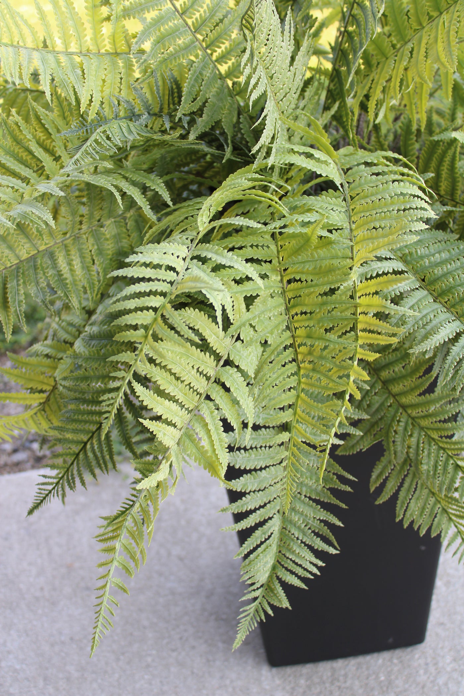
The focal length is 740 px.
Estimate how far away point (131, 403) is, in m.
0.805
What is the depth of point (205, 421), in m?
0.702
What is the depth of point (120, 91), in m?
0.801
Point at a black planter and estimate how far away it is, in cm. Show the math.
Pixel: (357, 584)
Opposite edges: (312, 661), (395, 496)
Span in the image = sqrt((395 - 312)**2 + (661 - 496)**2) = 185 px
Actual span ~ 25.0 cm
Distance = focal length * actual span / span in the image = 740 * 25.0 / 185 = 100.0 cm
